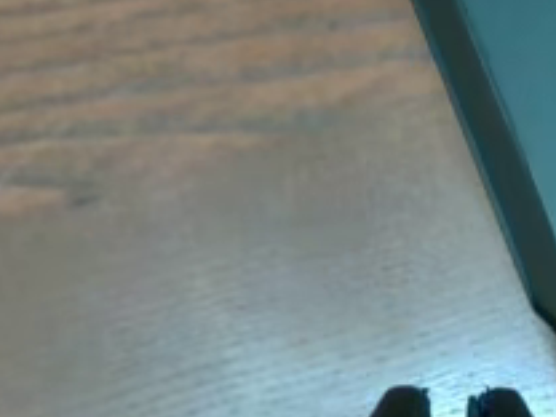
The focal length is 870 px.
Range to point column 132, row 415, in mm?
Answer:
About 336 mm.
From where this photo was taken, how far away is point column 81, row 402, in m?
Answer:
About 0.34 m.
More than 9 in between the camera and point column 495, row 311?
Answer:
Yes.
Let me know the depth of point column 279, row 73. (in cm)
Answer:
I'd say 32 cm.
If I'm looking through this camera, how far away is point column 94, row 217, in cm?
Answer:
About 33 cm.
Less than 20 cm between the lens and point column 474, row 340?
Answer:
No.
